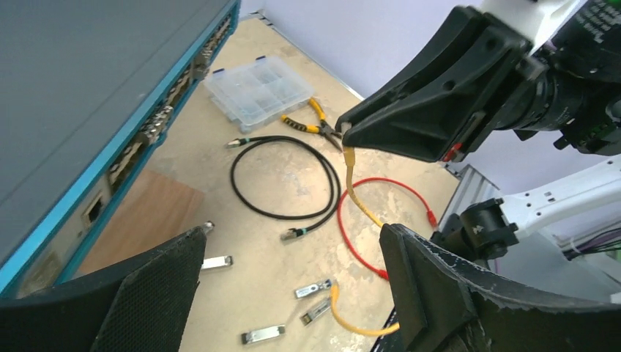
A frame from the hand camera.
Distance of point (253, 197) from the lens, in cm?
Approximately 53.8 centimeters
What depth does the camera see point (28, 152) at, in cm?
Approximately 13.3 centimeters
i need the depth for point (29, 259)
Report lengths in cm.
Approximately 10.9 centimeters
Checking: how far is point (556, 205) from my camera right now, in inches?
Approximately 18.4 inches
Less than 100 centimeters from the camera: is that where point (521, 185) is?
Yes
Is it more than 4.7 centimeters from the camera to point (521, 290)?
Yes
